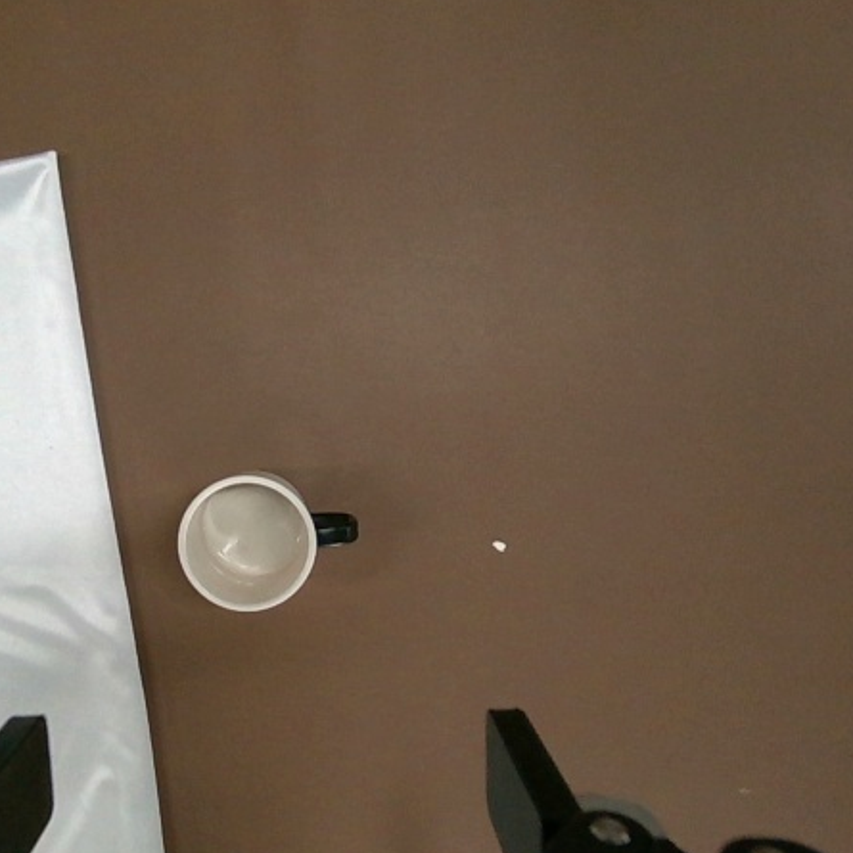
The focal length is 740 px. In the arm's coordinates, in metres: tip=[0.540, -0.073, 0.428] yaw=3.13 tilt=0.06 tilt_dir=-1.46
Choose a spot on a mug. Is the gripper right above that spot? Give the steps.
Mug: pixel (246, 545)
Going straight down, the gripper lands at: (302, 512)
Error right in the image ≈ -0.047 m
Error up in the image ≈ -0.036 m
Image right, in the arm's axes = (cos(yaw), sin(yaw)) = (cos(3.13), sin(3.13)) = (-1.000, 0.012)
Image up, in the arm's axes = (-sin(yaw), cos(yaw)) = (-0.012, -1.000)
Move = error right × image right + error up × image up = -0.047 × (-1.000, 0.012) + (-0.036) × (-0.012, -1.000) = (0.047, 0.035) m
New position = tip + move = (0.540, -0.073) + (0.047, 0.035) = (0.587, -0.038) m
Distance to move = √(0.047² + 0.035²) = 0.059 m
Lined up (within 0.02 m)? 0.059 ≥ 0.02, so no
